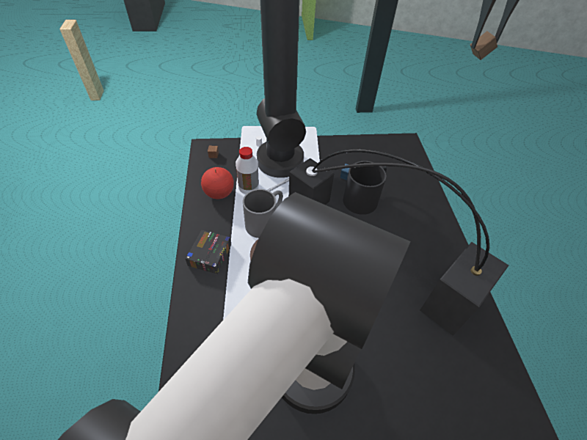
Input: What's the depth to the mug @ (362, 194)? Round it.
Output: 85cm
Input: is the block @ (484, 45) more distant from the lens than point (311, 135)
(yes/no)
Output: No
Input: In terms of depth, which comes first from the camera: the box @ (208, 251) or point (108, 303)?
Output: The box @ (208, 251)
